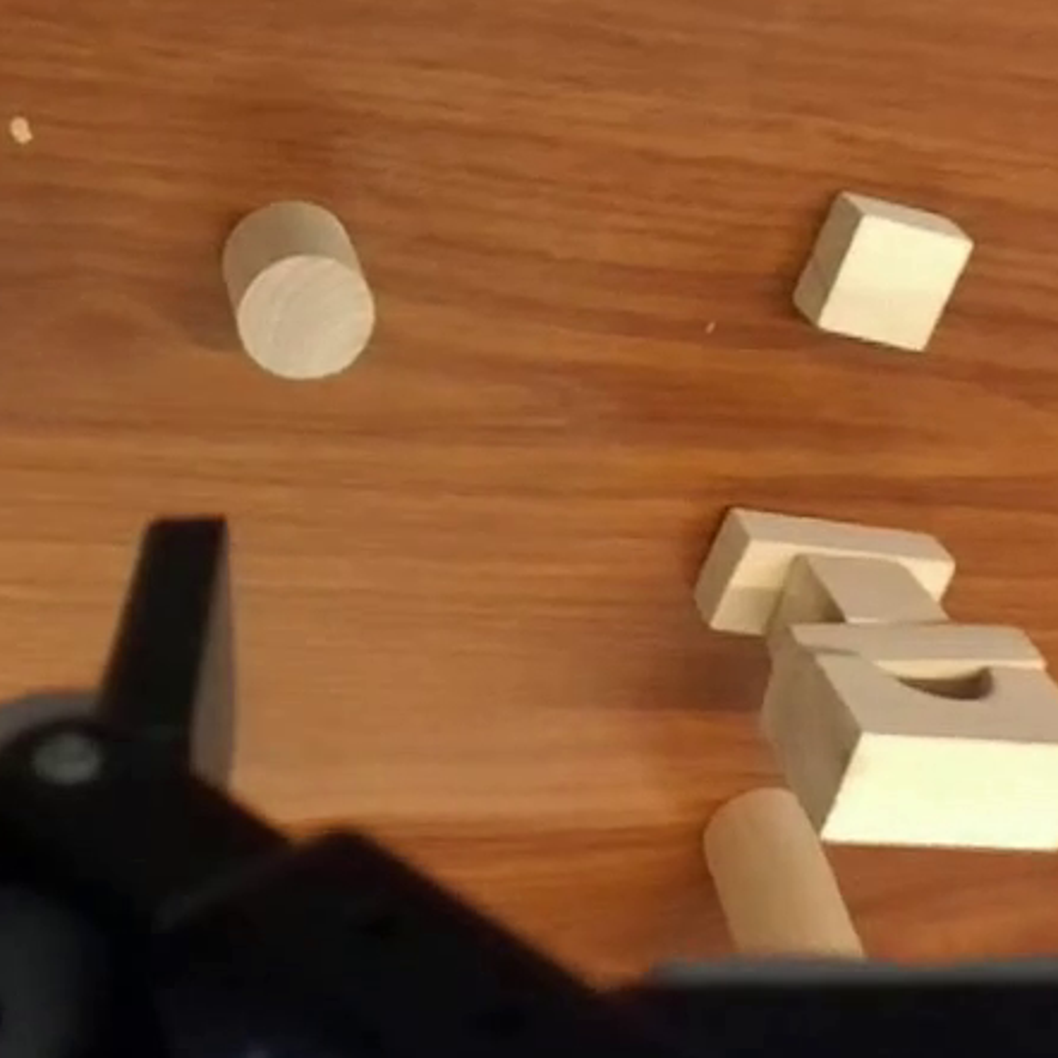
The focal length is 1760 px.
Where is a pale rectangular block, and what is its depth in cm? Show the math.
Position in the image: (891, 254)
Opposite edges: (817, 244), (946, 301)
Apparent size = √((946 − 817)² + (301 − 244)²) = 141 px
Real size ≈ 3.4 cm
Depth = focal length × real size ÷ apparent size = 1760 × 3.4 ÷ 141 = 42.4 cm
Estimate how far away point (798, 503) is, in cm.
44.9
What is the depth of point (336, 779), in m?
0.463
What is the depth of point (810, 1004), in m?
0.091
